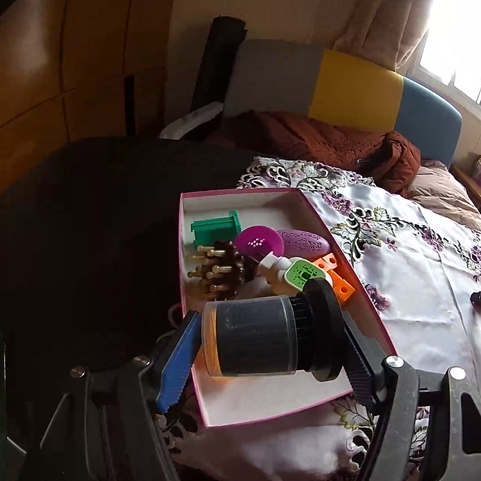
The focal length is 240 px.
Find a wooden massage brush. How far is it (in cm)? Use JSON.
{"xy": [221, 270], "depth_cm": 20.7}
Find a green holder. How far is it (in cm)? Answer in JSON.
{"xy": [217, 228], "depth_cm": 27.1}
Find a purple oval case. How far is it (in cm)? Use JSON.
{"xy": [305, 244], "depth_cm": 28.5}
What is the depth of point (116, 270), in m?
0.248
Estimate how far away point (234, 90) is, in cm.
86.3
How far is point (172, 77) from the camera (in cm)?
105.0
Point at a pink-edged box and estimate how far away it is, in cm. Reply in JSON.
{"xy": [364, 305], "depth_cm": 24.2}
